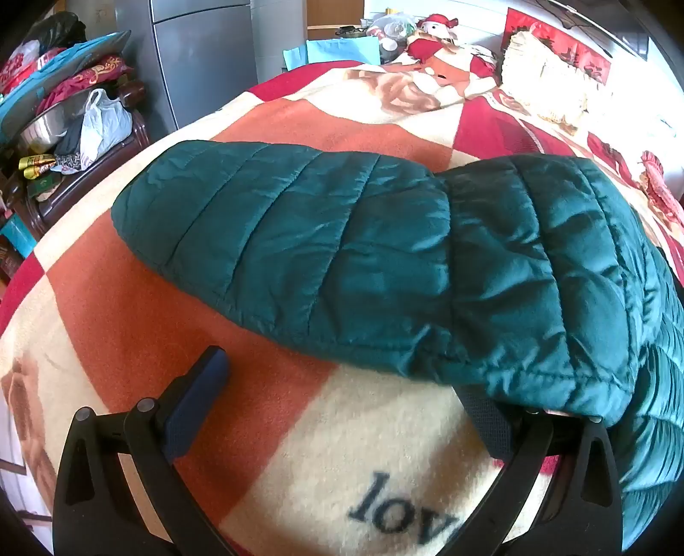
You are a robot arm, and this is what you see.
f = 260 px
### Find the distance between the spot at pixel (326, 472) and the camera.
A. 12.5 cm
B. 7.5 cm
B. 7.5 cm

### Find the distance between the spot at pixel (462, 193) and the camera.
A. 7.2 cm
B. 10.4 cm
B. 10.4 cm

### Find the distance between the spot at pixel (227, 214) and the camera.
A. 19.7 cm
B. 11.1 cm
B. 11.1 cm

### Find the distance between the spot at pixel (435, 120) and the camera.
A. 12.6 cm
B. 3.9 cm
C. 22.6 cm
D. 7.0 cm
C. 22.6 cm

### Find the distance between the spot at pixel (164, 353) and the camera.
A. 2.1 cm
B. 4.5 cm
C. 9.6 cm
C. 9.6 cm

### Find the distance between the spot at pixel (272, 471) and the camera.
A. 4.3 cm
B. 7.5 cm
B. 7.5 cm

